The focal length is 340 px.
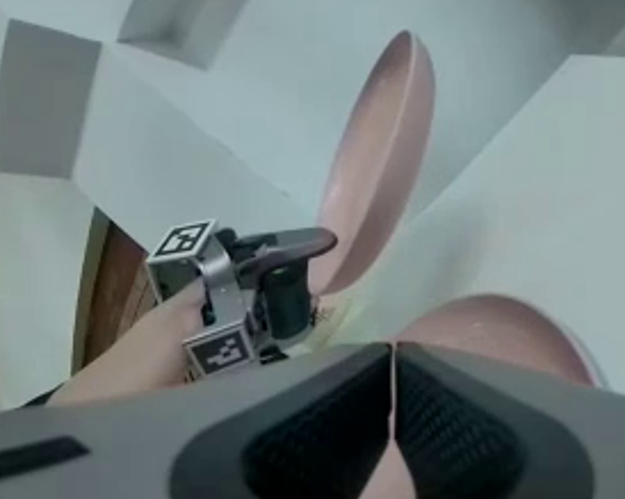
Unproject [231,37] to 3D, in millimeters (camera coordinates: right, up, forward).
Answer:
(-208, 475, 718)

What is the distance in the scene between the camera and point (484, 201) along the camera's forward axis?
15.51 inches

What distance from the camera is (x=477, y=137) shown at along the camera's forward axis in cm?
65.3

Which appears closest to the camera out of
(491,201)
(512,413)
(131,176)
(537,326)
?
(512,413)

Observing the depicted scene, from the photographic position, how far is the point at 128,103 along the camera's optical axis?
2.247ft

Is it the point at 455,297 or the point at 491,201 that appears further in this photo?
the point at 491,201

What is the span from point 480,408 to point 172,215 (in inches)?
32.30

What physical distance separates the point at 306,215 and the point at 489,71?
47.3 cm

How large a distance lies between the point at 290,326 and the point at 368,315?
198 millimetres

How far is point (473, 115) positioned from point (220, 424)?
73.1 cm

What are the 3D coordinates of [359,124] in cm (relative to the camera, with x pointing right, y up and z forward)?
(5.4, 15.4, 40.7)

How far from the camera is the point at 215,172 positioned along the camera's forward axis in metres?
0.692

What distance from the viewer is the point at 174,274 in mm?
362

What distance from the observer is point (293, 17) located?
0.648 metres

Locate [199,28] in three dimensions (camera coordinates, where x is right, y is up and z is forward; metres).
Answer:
(-0.295, 0.508, 0.731)

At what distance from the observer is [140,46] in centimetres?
69.0

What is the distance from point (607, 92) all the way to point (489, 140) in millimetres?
405

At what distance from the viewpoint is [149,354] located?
318mm

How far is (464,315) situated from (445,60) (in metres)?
0.580

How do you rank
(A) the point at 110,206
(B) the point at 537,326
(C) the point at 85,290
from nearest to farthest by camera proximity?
1. (B) the point at 537,326
2. (A) the point at 110,206
3. (C) the point at 85,290

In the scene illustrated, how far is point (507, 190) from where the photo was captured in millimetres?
354

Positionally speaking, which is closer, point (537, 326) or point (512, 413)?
point (512, 413)

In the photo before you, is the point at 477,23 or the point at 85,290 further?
the point at 85,290
